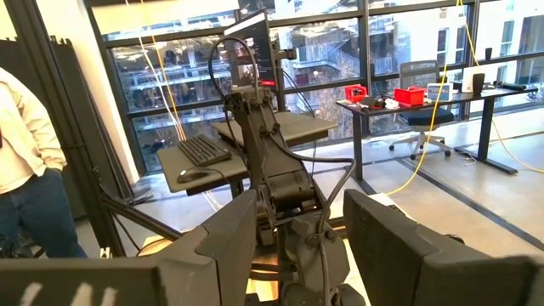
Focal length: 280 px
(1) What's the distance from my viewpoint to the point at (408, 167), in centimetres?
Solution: approximately 309.7 centimetres
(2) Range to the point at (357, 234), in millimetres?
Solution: approximately 90 millimetres
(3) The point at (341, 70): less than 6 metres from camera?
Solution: yes
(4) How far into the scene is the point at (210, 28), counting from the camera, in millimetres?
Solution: approximately 3401 millimetres
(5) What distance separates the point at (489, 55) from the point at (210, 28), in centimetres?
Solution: approximately 393.3 centimetres
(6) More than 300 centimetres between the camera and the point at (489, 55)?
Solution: yes
